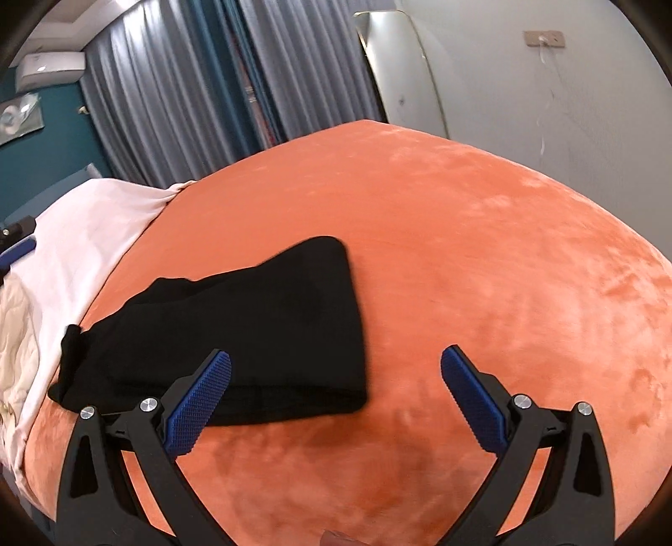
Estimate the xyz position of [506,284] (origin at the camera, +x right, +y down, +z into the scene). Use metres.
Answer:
(0.150, 0.009, 0.188)

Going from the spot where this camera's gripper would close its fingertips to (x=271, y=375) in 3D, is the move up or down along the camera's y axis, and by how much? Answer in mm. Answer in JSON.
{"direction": "down", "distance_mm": 33}

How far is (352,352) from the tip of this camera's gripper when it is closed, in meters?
0.043

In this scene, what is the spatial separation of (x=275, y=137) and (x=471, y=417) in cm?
194.3

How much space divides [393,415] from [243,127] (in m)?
1.956

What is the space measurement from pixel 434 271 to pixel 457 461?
0.545 ft

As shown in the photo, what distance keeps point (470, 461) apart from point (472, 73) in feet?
5.842

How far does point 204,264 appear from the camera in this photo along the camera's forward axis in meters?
0.385

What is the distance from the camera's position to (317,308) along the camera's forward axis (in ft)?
0.675

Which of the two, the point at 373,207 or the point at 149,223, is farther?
the point at 149,223

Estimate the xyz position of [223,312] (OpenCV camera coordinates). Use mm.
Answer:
(-105, 36, 230)

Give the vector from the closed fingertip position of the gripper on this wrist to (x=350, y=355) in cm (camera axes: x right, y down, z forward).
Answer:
(1.1, 1.8, 3.7)

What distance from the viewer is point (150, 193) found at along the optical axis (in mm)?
1017

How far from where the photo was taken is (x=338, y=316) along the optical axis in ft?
0.637

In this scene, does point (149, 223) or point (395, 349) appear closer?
point (395, 349)

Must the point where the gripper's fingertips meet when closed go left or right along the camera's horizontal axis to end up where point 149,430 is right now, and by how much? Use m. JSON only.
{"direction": "left", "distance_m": 0.054}

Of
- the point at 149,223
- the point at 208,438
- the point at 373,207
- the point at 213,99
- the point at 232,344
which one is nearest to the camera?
the point at 208,438

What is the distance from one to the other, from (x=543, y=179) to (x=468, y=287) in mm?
307

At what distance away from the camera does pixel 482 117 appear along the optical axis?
1.188 meters

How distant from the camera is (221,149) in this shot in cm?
163.9

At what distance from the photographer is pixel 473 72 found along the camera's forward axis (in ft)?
3.339

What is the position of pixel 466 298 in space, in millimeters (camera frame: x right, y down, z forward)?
(109, 20, 192)

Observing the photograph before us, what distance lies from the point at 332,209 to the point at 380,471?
0.359m

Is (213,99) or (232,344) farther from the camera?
(213,99)

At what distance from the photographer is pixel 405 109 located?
173.0cm

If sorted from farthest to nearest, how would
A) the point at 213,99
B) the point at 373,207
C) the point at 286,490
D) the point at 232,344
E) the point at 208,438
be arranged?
the point at 213,99
the point at 373,207
the point at 232,344
the point at 208,438
the point at 286,490

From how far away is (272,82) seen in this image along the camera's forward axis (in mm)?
1411
